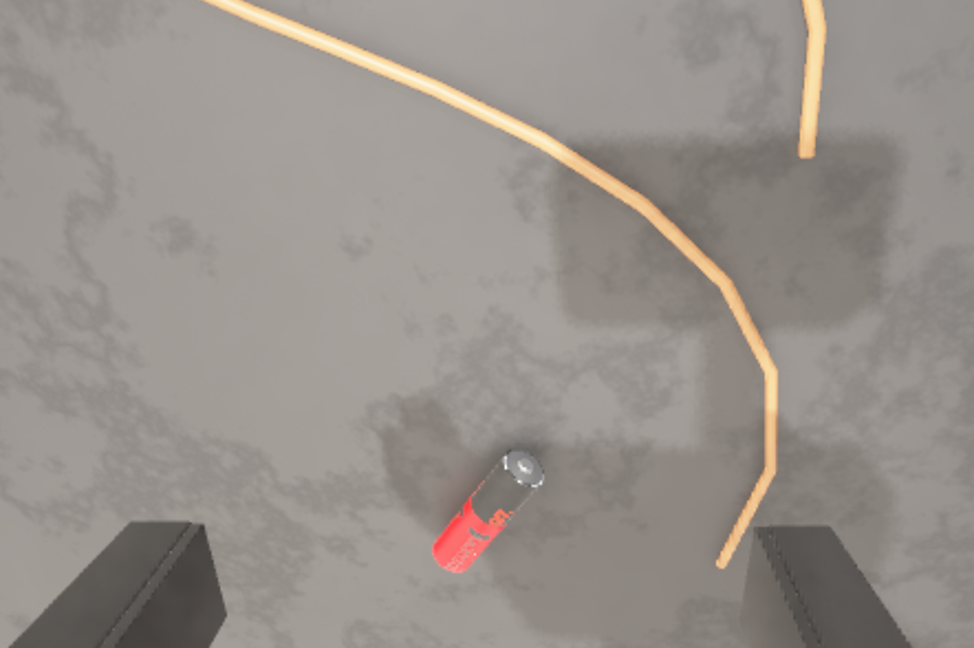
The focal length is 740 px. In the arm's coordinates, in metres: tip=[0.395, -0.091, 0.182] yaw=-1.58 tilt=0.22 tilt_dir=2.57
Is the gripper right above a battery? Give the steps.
Battery: at (488, 510)
Spot straight below the gripper: (555, 276)
Error right in the picture ≈ -0.017 m
Error up in the picture ≈ -0.073 m
Picture right, in the arm's axes = (cos(yaw), sin(yaw)) = (cos(-1.58), sin(-1.58)) = (-0.009, -1.000)
Picture up, in the arm's axes = (-sin(yaw), cos(yaw)) = (1.000, -0.009)
Move = error right × picture right + error up × picture up = -0.017 × (-0.009, -1.000) + (-0.073) × (1.000, -0.009) = (-0.073, 0.018) m
New position = tip + move = (0.395, -0.091) + (-0.073, 0.018) = (0.322, -0.073) m
Length of the move = √((-0.073)² + 0.018²) = 0.075 m
Lined up (within 0.02 m)? 0.075 ≥ 0.02, so no
